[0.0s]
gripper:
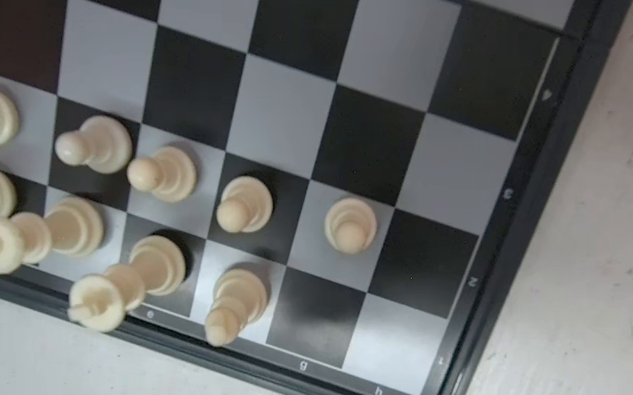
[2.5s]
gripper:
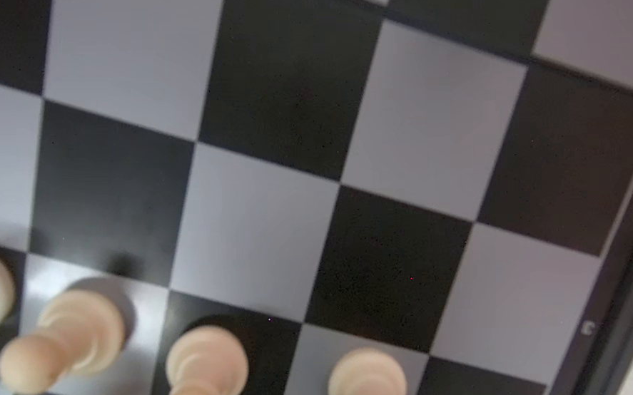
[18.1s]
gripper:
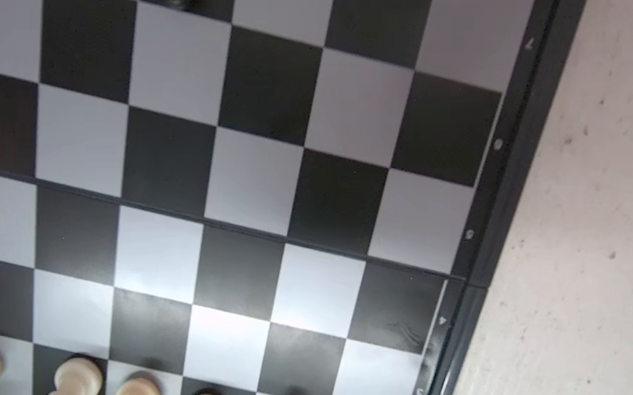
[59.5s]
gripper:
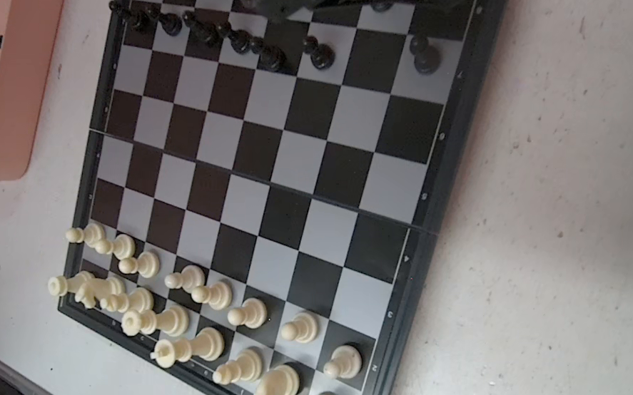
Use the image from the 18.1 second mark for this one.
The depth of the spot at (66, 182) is 157 mm.
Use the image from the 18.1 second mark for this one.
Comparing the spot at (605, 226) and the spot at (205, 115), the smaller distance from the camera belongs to the spot at (205, 115).
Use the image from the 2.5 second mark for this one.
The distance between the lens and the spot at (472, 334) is 97 mm.
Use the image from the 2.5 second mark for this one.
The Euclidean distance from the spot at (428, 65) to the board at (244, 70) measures 33 mm.
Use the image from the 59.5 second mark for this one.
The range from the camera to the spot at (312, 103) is 267 mm.
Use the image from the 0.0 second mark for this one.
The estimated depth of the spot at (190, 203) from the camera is 155 mm.
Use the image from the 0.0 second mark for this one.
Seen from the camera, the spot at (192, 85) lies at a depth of 150 mm.
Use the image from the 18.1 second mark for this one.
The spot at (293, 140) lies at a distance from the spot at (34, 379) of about 126 mm.
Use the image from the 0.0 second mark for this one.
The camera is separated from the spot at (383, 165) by 148 mm.
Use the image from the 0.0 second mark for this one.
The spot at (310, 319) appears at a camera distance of 156 mm.
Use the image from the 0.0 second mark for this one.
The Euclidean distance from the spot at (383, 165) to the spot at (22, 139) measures 115 mm.
